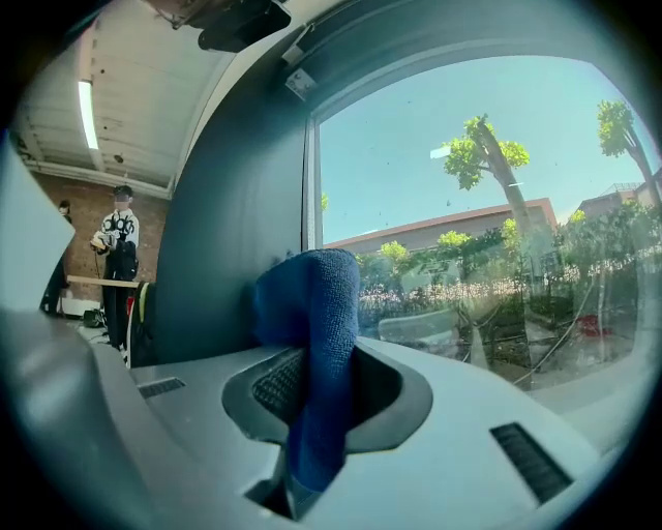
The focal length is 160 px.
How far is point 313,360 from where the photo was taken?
79 millimetres

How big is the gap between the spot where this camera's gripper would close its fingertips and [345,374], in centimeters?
3.3

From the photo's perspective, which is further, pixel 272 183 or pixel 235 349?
pixel 272 183

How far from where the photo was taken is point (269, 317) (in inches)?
3.92

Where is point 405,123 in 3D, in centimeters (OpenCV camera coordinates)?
(9.2, -17.3, 14.8)

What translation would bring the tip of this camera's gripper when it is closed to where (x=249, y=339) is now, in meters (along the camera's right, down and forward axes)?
(-0.063, 0.012, 0.009)

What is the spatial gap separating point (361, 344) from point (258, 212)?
5.01 inches

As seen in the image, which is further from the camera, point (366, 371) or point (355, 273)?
point (355, 273)

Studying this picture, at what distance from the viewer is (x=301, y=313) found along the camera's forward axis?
9.7cm

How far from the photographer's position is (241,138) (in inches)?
4.50

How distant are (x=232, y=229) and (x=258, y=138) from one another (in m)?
0.106

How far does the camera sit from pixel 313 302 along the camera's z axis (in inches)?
3.60

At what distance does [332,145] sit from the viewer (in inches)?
7.83

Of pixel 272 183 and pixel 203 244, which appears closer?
pixel 203 244

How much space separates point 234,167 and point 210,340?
13.6 centimetres

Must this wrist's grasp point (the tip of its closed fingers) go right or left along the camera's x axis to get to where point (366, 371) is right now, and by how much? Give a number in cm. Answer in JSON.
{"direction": "right", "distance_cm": 2.6}

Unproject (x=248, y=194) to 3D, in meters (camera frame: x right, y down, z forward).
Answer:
(-0.072, -0.058, 0.118)

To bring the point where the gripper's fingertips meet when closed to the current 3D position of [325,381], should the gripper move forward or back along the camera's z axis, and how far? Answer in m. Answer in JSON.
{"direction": "back", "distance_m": 0.027}

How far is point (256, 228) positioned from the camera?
12.1 cm

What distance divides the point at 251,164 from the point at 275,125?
0.260ft

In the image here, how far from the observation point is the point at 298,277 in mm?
101

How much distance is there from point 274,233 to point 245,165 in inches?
2.74

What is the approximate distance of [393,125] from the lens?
15.6cm

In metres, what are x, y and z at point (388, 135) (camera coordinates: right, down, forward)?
(0.070, -0.160, 0.161)

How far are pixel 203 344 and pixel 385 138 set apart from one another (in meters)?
0.273
